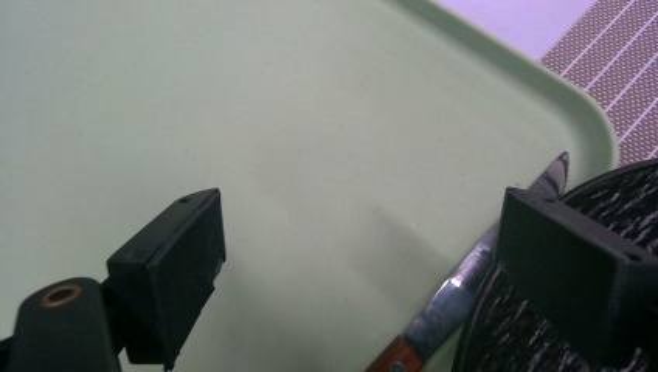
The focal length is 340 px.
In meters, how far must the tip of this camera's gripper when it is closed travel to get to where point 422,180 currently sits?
0.056

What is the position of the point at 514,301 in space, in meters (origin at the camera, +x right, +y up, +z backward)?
(0.065, -0.041, -0.117)

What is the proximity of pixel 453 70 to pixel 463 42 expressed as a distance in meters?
0.015

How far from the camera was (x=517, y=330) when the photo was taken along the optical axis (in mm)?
116

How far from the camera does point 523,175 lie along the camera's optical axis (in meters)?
0.150

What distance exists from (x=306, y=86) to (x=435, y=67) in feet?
0.219

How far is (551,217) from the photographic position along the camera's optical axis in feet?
0.241

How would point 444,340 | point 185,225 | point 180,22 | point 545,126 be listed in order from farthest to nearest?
point 180,22, point 545,126, point 444,340, point 185,225

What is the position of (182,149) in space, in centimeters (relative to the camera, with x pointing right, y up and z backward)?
(-7.5, 1.9, -17.4)

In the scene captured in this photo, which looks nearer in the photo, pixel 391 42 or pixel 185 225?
pixel 185 225

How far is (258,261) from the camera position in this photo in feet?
0.498

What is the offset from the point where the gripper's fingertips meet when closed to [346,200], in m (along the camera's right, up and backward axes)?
(0.000, 0.000, -0.044)

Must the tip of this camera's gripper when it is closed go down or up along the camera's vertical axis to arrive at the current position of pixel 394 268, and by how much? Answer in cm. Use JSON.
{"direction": "down", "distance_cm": 2.9}

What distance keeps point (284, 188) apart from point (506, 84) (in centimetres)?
11.9

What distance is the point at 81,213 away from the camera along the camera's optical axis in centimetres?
16.8

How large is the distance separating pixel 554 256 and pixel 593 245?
0.033 ft

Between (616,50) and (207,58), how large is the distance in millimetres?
213

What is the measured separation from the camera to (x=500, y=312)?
116 mm

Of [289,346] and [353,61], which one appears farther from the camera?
[353,61]

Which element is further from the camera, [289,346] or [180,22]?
[180,22]

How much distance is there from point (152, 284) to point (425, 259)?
11.1 cm

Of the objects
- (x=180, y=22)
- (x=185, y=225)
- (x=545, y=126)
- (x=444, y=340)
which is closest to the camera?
(x=185, y=225)

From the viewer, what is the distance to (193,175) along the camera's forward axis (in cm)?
16.9

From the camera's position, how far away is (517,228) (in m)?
0.085

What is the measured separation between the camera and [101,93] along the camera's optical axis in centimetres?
19.2

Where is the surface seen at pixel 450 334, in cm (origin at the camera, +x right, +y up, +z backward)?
(4.8, -5.8, -13.1)

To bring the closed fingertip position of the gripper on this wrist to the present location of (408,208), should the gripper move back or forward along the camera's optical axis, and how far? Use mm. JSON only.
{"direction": "forward", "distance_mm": 39}
